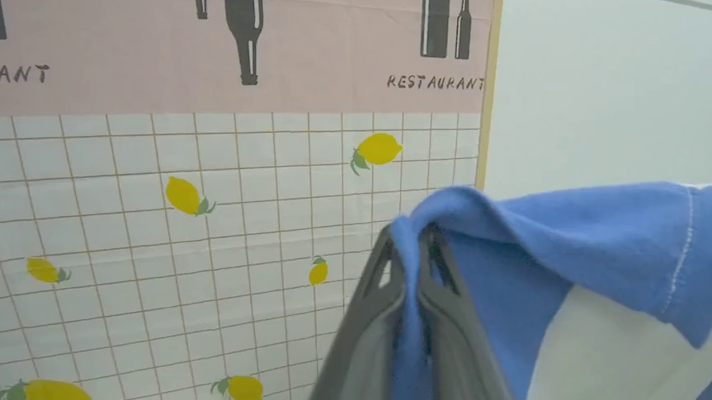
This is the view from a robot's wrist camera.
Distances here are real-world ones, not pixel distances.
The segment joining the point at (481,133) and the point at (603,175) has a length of 0.553m.
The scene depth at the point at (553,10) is 0.854m.
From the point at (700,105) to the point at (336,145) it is 1.143m.
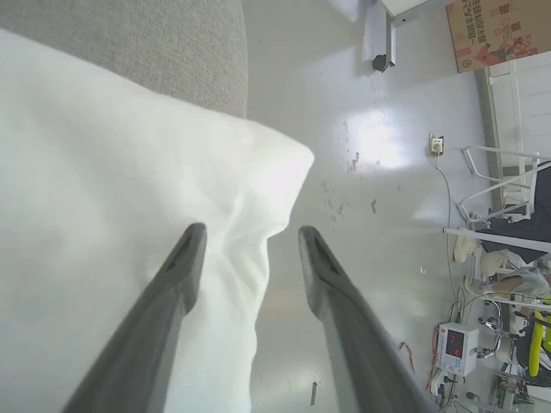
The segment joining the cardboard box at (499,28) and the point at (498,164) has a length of 1.219m.
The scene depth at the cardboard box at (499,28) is 1.724m.
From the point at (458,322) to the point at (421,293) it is 0.702m.
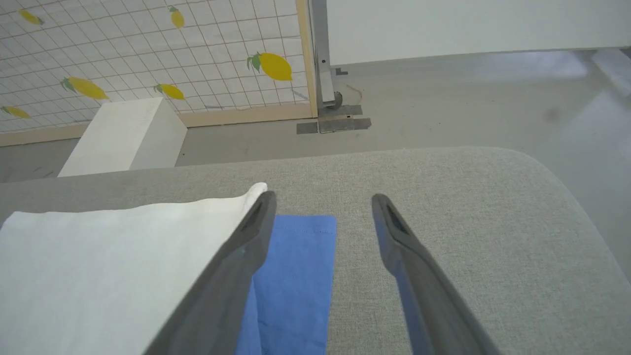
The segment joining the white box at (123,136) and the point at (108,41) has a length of 0.248m.
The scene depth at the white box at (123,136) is 0.679m.
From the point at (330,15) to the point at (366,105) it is 0.298m.
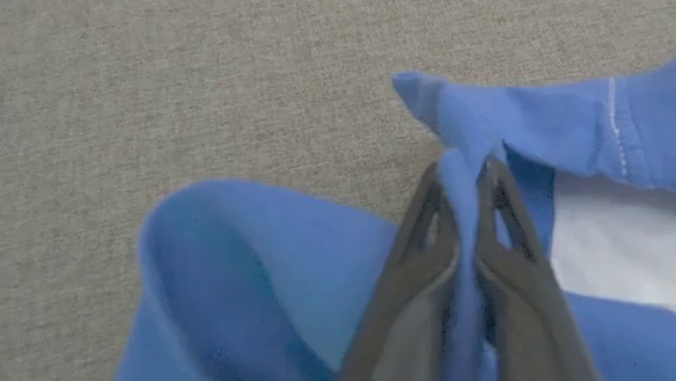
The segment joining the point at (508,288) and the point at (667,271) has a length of 0.092m.
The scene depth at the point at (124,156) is 0.194m.
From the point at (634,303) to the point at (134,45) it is 0.185m.
